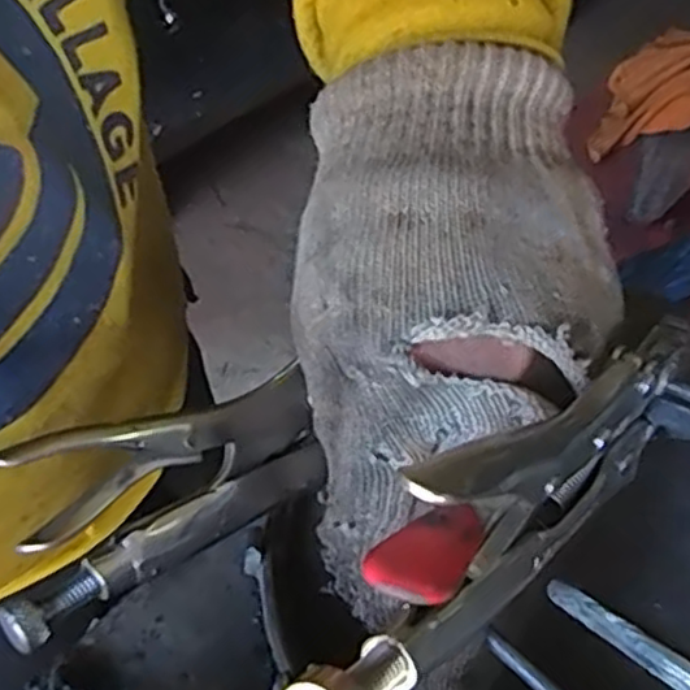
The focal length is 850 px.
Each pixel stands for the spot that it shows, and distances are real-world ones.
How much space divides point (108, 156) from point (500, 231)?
122 millimetres

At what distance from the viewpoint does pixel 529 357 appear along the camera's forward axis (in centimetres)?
20.7

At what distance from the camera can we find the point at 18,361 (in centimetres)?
25.9

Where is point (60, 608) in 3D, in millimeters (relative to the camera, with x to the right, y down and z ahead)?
(-71, 66, 209)

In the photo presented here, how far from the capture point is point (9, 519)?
296 millimetres

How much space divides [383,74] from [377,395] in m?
0.09

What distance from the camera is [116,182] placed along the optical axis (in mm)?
266

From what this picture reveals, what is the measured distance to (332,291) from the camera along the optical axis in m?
0.22

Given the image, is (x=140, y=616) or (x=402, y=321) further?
(x=140, y=616)

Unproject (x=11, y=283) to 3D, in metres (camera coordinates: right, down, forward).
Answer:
(-0.094, -0.017, 0.247)

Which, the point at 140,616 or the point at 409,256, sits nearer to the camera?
the point at 409,256

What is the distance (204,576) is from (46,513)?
62mm

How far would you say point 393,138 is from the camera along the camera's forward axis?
22.7 cm

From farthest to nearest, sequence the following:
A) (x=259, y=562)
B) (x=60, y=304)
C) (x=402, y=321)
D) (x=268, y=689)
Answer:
(x=259, y=562) > (x=268, y=689) > (x=60, y=304) > (x=402, y=321)

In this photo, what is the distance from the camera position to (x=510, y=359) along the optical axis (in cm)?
20.7

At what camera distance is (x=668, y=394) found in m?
0.26

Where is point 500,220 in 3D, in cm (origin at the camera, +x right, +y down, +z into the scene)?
(3.9, -3.1, 21.4)

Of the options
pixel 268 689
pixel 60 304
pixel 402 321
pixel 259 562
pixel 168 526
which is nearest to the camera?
pixel 402 321

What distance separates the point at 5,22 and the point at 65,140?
0.03 meters

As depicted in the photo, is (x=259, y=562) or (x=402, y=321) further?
(x=259, y=562)

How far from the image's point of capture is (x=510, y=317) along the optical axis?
20.3 centimetres

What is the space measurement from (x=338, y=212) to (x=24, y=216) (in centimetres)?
8.6

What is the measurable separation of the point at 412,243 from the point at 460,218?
1.3cm
